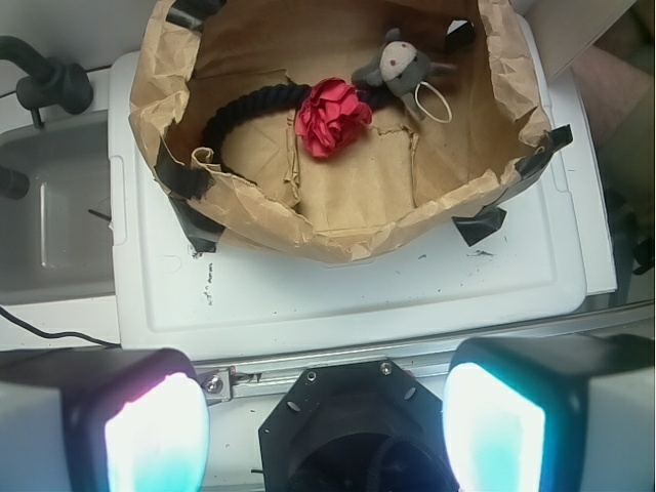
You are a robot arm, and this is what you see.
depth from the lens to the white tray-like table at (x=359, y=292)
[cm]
28.7
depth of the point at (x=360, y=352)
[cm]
27.9
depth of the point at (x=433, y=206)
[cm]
16.6
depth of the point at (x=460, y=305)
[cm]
28.3
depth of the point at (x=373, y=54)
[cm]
30.5
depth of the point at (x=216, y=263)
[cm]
29.4
